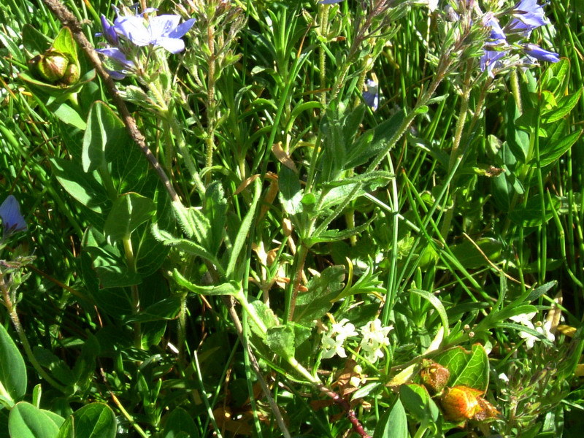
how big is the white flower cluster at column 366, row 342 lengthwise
12 millimetres
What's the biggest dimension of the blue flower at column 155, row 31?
12 millimetres
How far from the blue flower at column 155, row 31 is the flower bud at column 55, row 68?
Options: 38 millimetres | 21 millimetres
21 millimetres
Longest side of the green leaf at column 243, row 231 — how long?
16 millimetres
